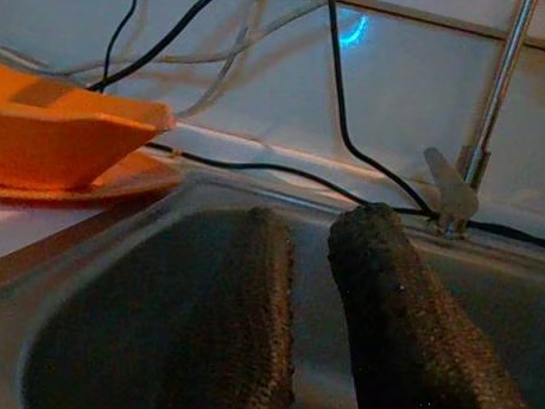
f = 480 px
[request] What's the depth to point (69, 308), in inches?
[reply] Approximately 7.9in.
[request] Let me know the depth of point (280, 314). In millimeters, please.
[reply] Depth: 69mm.
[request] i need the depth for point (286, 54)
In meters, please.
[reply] I'd say 0.487m.
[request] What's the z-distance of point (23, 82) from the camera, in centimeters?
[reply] 38.9cm or so.
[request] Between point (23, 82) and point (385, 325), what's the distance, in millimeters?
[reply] The distance is about 404mm.
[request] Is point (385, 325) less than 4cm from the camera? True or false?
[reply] False.
